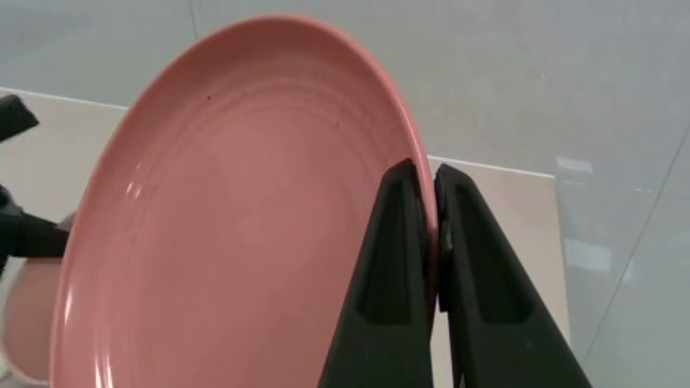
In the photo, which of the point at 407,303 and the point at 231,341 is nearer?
the point at 407,303

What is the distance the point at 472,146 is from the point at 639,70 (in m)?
0.27

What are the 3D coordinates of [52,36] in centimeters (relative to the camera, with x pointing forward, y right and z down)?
(94.1, -54.2, -29.5)

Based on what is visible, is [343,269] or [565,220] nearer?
[343,269]

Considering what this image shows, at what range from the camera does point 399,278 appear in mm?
87

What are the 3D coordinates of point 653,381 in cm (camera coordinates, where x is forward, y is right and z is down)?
(93.2, 63.7, 39.0)

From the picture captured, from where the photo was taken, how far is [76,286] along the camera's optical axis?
19.6 cm

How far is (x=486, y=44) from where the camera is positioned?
0.67 m

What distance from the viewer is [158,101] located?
185mm

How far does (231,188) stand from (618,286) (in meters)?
0.86

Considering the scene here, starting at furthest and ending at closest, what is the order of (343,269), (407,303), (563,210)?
(563,210) > (343,269) > (407,303)

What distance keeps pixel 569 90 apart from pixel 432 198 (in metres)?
0.66

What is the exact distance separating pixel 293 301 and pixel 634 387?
1.08 metres

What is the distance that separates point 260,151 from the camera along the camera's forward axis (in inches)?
6.83

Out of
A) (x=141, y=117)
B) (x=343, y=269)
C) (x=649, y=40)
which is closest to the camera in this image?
(x=343, y=269)

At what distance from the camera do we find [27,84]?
3.406 ft

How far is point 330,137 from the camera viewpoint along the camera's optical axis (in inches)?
6.07

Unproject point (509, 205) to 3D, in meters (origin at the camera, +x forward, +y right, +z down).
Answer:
(0.677, 0.236, 0.018)

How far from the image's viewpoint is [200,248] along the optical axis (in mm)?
184

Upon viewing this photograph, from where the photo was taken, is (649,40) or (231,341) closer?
(231,341)

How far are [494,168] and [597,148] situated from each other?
0.525 feet

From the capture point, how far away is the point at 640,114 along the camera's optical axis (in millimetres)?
652

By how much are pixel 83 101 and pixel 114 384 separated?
0.94m
